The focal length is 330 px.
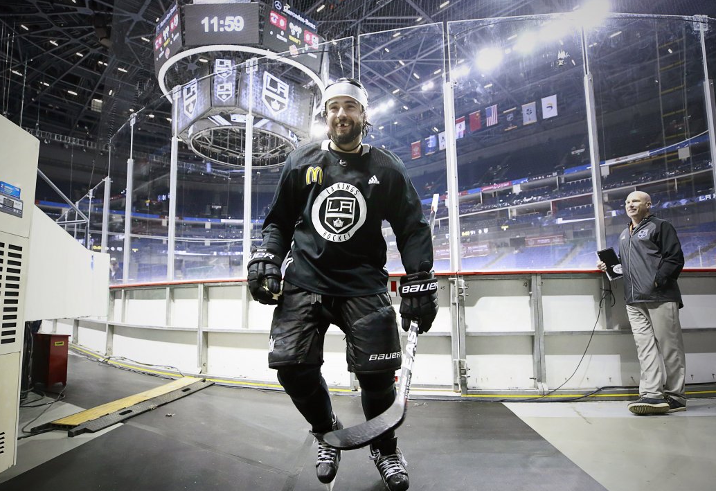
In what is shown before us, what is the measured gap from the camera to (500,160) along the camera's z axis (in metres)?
7.18

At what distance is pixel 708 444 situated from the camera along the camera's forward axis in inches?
73.4

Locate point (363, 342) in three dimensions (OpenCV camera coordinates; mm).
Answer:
(20, 403, 1340)

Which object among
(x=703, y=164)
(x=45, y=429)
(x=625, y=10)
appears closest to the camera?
(x=45, y=429)

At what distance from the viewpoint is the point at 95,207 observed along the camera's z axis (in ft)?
28.4

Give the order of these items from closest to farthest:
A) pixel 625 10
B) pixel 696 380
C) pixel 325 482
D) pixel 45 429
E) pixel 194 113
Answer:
pixel 325 482, pixel 45 429, pixel 696 380, pixel 194 113, pixel 625 10

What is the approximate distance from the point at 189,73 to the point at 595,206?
8113mm

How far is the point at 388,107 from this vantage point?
19.4ft

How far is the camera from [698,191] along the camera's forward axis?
4437 mm

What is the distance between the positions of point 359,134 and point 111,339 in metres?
5.90

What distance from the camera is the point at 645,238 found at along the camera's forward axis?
2.67m

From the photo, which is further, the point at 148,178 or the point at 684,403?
the point at 148,178

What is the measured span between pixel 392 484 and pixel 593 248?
3892 mm

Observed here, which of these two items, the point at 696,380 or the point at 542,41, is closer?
the point at 696,380

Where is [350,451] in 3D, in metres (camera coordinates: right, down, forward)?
(-0.05, 1.19, 1.84)

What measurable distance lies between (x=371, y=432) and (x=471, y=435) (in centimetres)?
129

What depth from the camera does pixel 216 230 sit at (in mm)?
9355

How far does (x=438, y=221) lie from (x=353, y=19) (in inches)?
320

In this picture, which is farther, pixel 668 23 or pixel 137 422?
pixel 668 23

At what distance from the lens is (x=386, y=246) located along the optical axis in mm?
1598

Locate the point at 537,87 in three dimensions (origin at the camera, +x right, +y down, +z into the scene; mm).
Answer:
(3645, -3195, 6910)

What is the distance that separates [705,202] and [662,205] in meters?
1.01

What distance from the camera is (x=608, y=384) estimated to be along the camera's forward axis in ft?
9.95
